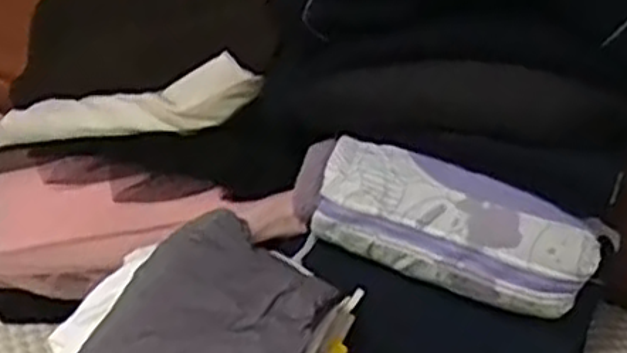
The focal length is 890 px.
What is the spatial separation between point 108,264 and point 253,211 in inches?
7.91

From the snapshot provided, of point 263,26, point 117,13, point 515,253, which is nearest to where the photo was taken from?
point 515,253

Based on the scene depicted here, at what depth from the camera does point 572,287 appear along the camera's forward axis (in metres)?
0.888

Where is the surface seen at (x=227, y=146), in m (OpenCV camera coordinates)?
(-0.105, -0.037, 1.089)

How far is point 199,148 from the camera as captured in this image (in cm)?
110.9

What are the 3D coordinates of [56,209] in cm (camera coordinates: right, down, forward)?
(-30.3, 3.8, 105.5)

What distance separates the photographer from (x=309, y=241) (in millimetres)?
961

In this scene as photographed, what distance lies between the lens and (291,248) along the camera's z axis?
0.991m

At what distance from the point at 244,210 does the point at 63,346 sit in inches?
9.23

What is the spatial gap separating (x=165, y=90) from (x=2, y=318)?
33.9 cm

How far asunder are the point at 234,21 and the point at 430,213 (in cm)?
30.5

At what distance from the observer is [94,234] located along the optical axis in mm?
1051

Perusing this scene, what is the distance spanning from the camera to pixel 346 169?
888 mm

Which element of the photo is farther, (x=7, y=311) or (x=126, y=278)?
(x=7, y=311)

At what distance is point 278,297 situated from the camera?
2.833 feet

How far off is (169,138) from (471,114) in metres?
0.413

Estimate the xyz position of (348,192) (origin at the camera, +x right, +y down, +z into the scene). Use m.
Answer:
(0.035, 0.016, 0.888)

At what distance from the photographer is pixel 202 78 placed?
3.372ft

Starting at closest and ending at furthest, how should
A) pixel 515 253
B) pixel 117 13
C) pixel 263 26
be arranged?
pixel 515 253
pixel 263 26
pixel 117 13

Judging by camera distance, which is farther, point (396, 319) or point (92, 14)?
point (92, 14)

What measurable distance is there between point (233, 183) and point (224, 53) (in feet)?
0.631

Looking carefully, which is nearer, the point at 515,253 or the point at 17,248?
the point at 515,253

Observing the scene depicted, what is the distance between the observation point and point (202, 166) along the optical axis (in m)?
1.127
